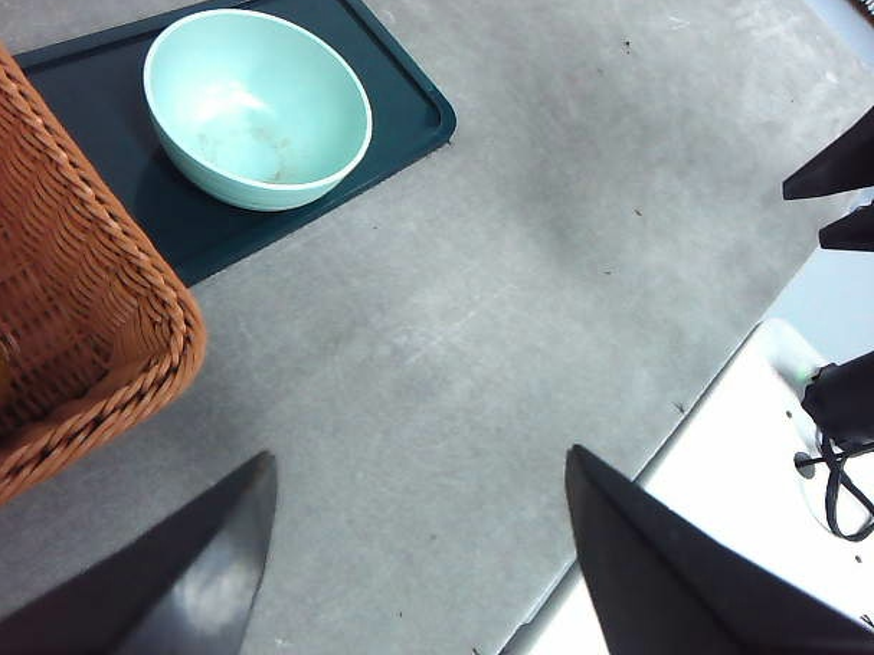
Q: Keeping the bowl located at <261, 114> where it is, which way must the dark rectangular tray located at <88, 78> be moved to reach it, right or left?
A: right
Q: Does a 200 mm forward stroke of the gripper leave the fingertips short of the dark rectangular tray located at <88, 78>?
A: yes
